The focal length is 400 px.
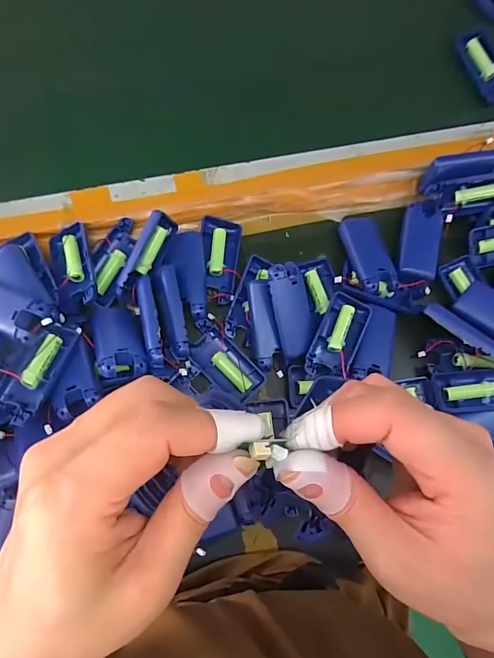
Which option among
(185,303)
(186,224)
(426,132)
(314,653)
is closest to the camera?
(314,653)

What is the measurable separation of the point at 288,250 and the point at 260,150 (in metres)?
0.153

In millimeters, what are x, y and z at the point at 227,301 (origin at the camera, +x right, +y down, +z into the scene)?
(-22, -27, 433)

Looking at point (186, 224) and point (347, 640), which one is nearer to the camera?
point (347, 640)

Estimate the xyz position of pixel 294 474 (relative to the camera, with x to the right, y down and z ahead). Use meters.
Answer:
(0.018, 0.055, 0.147)

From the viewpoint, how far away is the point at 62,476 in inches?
4.60

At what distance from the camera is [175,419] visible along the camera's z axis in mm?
132

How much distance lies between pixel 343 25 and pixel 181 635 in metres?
0.593

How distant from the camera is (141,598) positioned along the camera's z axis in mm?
125

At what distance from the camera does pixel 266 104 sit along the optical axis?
1.726 ft

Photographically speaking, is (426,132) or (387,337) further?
(426,132)

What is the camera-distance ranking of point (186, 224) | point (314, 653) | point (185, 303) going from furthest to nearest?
point (186, 224) → point (185, 303) → point (314, 653)

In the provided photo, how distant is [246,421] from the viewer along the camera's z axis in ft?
0.476

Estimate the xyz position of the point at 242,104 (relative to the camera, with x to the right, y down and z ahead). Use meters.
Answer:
(-0.007, -0.270, 0.529)

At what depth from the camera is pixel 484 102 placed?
527mm

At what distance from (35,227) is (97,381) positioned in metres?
0.182

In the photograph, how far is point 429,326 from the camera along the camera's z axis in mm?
456

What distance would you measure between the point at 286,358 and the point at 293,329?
0.102 ft

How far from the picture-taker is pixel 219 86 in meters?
0.524

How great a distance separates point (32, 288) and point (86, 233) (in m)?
0.081

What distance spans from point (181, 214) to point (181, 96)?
0.181 metres

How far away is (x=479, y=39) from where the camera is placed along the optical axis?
1.759ft

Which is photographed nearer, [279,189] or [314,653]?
[314,653]
